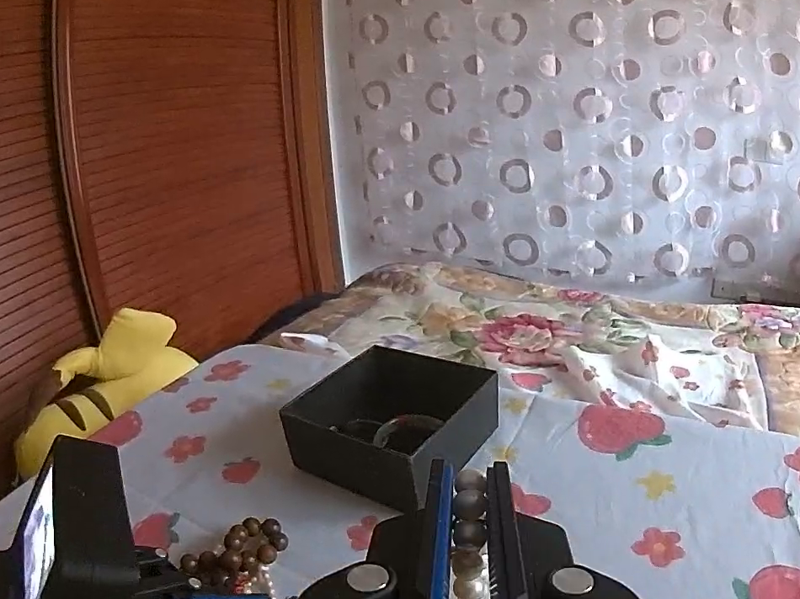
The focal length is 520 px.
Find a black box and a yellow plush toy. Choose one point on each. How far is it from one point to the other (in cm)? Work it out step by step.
Black box: pixel (385, 384), depth ≈ 47.6 cm
Yellow plush toy: pixel (132, 361), depth ≈ 73.1 cm
Difference in the image plane ≈ 48.1 cm
Depth difference = 73.1 - 47.6 = 25.5 cm
Straight-line distance = √(difference in the image plane² + depth difference²) = √(48.1² + 25.5²) = 54.4 cm
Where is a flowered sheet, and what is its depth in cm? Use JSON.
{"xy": [703, 516], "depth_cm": 33.1}
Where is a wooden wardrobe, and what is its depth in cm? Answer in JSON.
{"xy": [151, 80], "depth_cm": 84.3}
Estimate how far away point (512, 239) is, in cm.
223.1
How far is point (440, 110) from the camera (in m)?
2.082
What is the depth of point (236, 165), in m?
1.153
